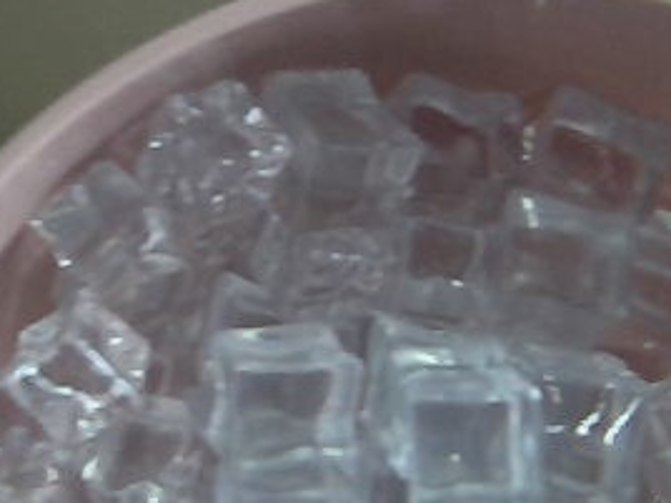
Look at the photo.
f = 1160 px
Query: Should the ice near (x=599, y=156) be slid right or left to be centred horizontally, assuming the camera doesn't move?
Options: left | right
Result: left
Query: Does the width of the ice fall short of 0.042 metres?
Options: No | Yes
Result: Yes
